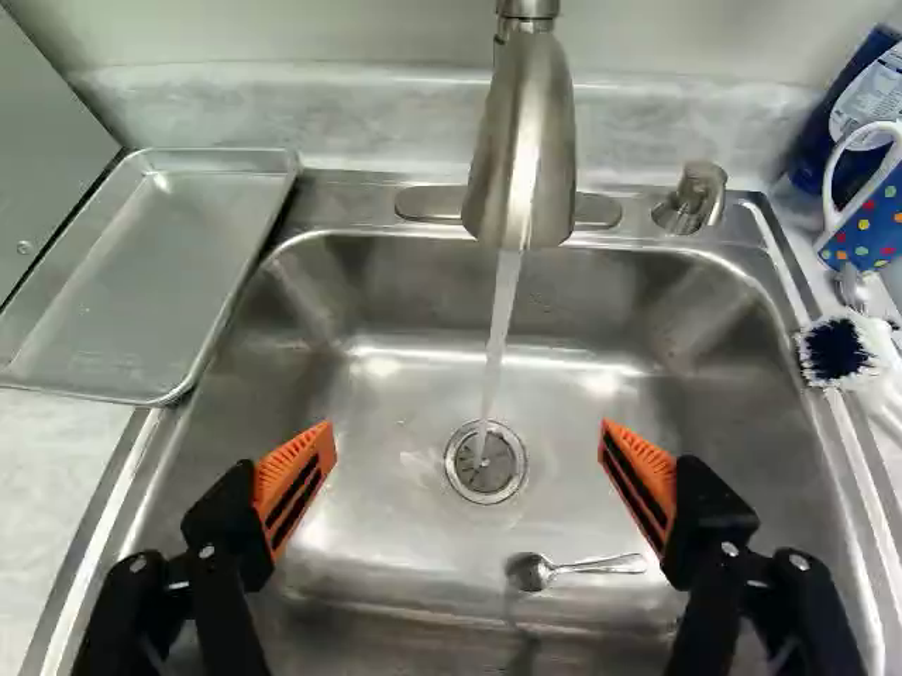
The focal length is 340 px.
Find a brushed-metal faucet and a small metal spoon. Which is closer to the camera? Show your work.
Brushed-metal faucet: pixel (522, 189), depth ≈ 14.0 cm
Small metal spoon: pixel (530, 571), depth ≈ 41.8 cm
Compare the depths: 14.0 < 41.8
Closer: brushed-metal faucet
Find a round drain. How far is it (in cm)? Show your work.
Pixel: (486, 485)
Edge pixels: (446, 462), (526, 462)
Size in pixels = 526 - 446 = 80 px
Actual size ≈ 11.4 cm
Depth = focal length * actual size / size in pixels = 340 * 11.4 / 80 = 48.5 cm
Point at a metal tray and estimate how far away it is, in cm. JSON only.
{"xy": [117, 317], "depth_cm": 33.3}
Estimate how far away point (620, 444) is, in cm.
15.5
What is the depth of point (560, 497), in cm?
45.6
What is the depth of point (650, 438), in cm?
45.9
